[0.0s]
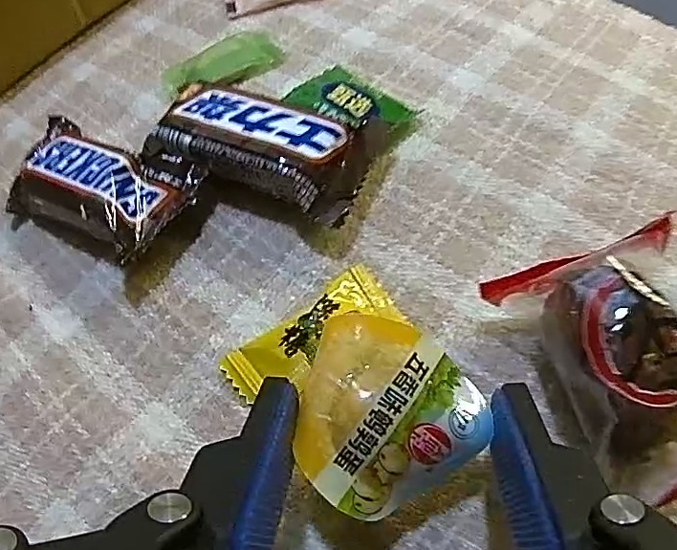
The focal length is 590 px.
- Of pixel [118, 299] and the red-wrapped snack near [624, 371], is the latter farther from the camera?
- no
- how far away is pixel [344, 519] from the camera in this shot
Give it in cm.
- From the viewpoint of this photo, pixel [344, 519] is 13.1 centimetres away.
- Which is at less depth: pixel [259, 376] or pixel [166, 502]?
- Of pixel [166, 502] and pixel [259, 376], the one nearer the lens is pixel [166, 502].
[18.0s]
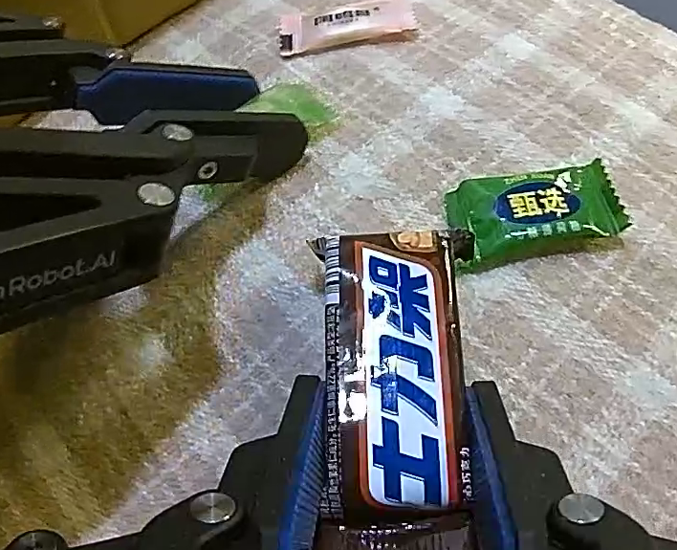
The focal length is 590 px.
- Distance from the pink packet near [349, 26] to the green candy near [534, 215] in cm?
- Straight-line distance, the green candy near [534, 215] to the pink packet near [349, 26]: 9.9 centimetres.
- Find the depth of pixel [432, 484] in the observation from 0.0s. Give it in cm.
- Along the camera's viewing axis, pixel [432, 484] in the observation from 0.0s is 11.8 centimetres out.
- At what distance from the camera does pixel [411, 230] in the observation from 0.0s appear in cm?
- Pixel [411, 230] in the observation from 0.0s is at a depth of 17.0 centimetres.
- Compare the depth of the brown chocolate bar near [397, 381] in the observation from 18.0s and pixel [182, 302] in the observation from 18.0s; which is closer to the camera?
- Of the brown chocolate bar near [397, 381] in the observation from 18.0s and pixel [182, 302] in the observation from 18.0s, the camera is closer to the brown chocolate bar near [397, 381] in the observation from 18.0s.
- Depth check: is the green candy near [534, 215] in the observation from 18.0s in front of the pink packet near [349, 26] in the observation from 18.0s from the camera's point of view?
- yes
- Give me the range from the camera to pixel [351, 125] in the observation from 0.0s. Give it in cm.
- Relative to the camera, pixel [351, 125] in the observation from 0.0s sits at a depth of 17.2 centimetres.
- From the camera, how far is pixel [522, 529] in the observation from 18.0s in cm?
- Pixel [522, 529] in the observation from 18.0s appears at a camera distance of 7.5 centimetres.
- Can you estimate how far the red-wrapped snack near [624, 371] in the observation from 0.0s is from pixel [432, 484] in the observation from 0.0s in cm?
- Taking depth into account, pixel [432, 484] in the observation from 0.0s and the red-wrapped snack near [624, 371] in the observation from 0.0s are 4.6 centimetres apart.
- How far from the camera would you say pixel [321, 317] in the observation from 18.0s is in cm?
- The z-distance from the camera to pixel [321, 317] in the observation from 18.0s is 14.6 centimetres.
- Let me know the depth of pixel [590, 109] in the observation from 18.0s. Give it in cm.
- The z-distance from the camera to pixel [590, 109] in the observation from 18.0s is 16.6 centimetres.
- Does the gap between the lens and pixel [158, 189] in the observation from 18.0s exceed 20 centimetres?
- no
